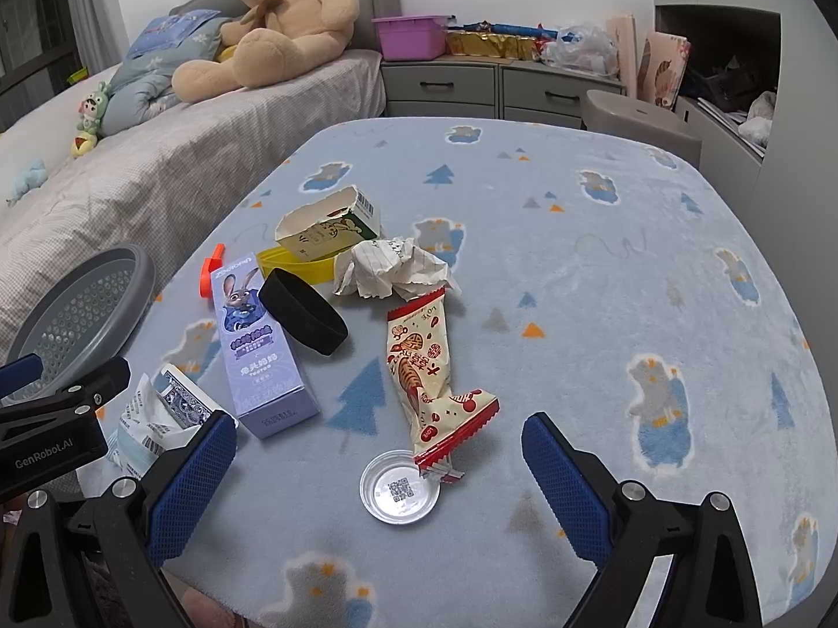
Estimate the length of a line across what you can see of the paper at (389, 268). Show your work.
Real size ≈ 8.2 cm
Opposite edges: (334, 268), (449, 268)
Apparent size = 449 − 334 = 115 px
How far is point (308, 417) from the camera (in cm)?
20.4
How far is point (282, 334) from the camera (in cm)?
21.5
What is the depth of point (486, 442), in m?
0.184
